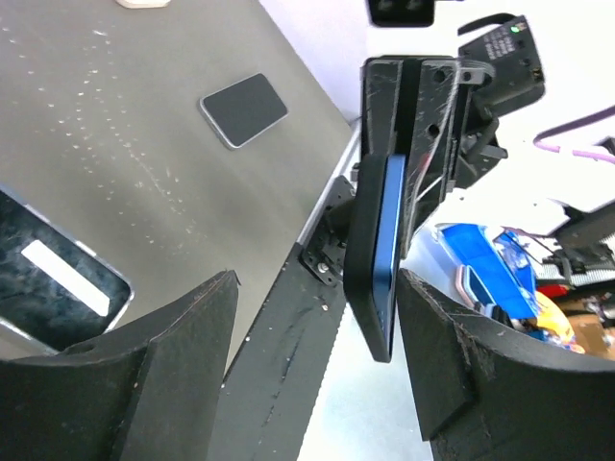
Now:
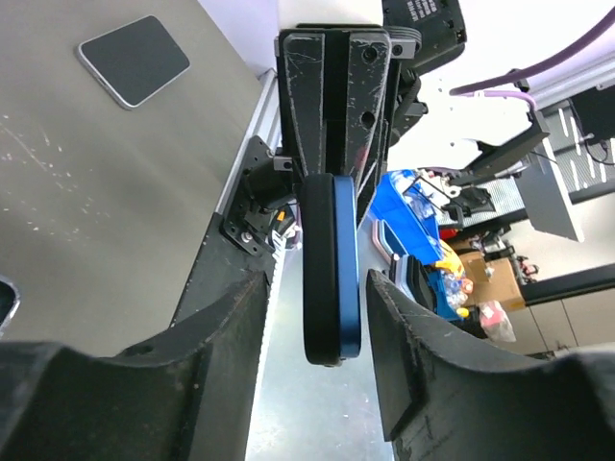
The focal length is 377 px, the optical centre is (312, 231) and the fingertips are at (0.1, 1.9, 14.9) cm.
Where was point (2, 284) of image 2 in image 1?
[122, 282]
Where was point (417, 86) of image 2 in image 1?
[495, 125]
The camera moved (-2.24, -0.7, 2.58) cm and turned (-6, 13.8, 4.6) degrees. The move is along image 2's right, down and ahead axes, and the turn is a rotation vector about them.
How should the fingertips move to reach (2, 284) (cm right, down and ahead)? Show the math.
In image 1: (122, 282)
Lens distortion: small
With the camera's turn undone = (122, 282) rotated by (6, -13.8, -4.6) degrees = (-3, 269)
Parallax in y = 269 - 284 = -15 px
Pixels from centre = 269 - 231 = 38 px
Depth = (focal length · move down - pixels from centre · move ahead) / parallax = (377 · (-0.7) - 38 · 2.58) / (-15) = (-263.9 - 98.04) / (-15) = -361.94 / (-15) = 24.1 cm
Right of the camera ≈ -20.1 cm
Down from the camera ≈ 3.5 cm
From the fingertips = (right, down, depth) - fingertips = (-20.1, 3.5, 24.1) - (0.1, 1.9, 14.9) = (-20.2, 1.6, 9.2) cm
Would closing now pinch that exact spot? no
